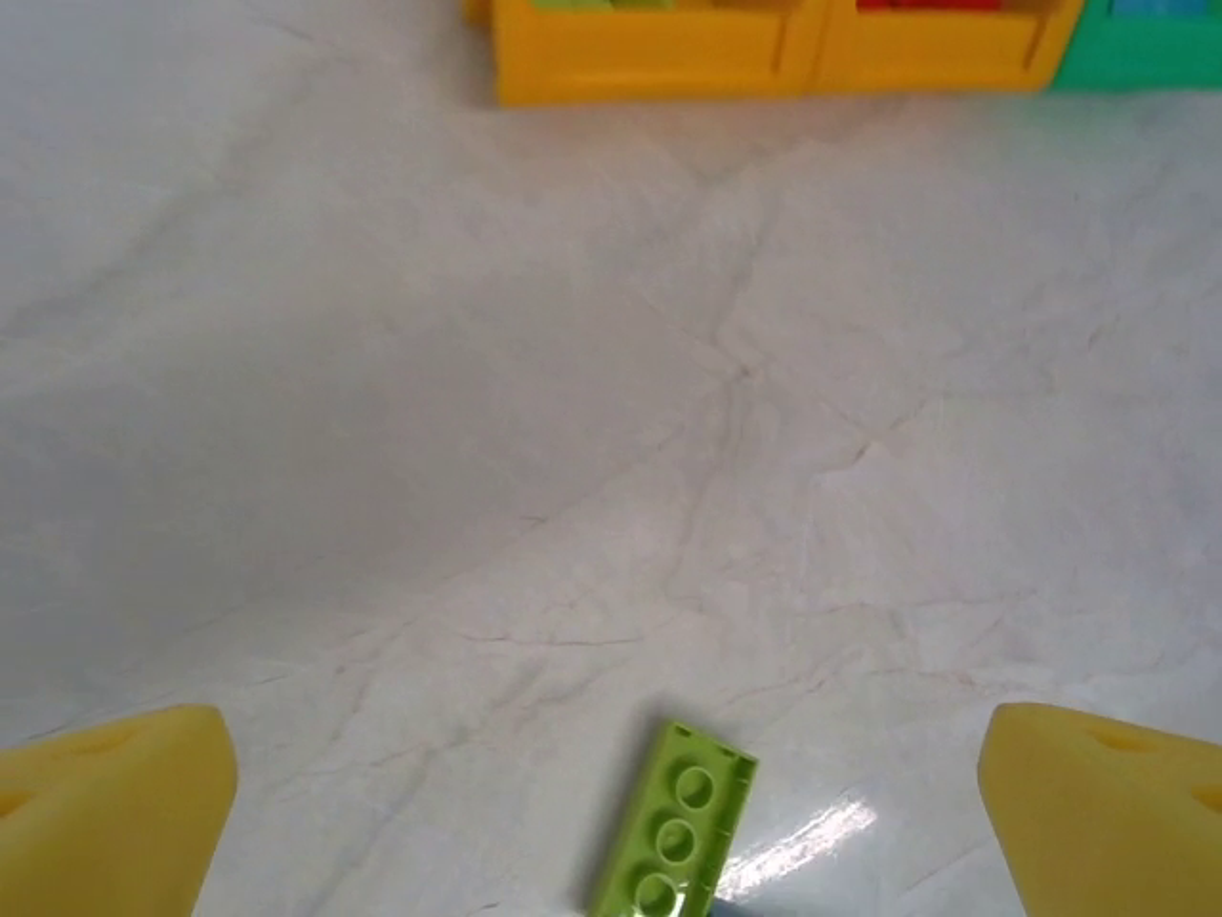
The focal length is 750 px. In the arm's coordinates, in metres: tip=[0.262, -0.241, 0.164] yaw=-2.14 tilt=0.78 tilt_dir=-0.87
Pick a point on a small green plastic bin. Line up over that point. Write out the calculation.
Small green plastic bin: pixel (1117, 52)
Spot straight below the gripper: (468, 708)
Error right in the image ≈ 0.261 m
Error up in the image ≈ 0.266 m
Image right, in the arm's axes = (cos(yaw), sin(yaw)) = (cos(-2.14), sin(-2.14)) = (-0.539, -0.842)
Image up, in the arm's axes = (-sin(yaw), cos(yaw)) = (0.842, -0.539)
Move = error right × image right + error up × image up = 0.261 × (-0.539, -0.842) + 0.266 × (0.842, -0.539) = (0.083, -0.363) m
New position = tip + move = (0.262, -0.241) + (0.083, -0.363) = (0.345, -0.604) m
Distance to move = √(0.083² + (-0.363)²) = 0.372 m
Lined up already (within 0.02 m)? 0.372 ≥ 0.02, so no
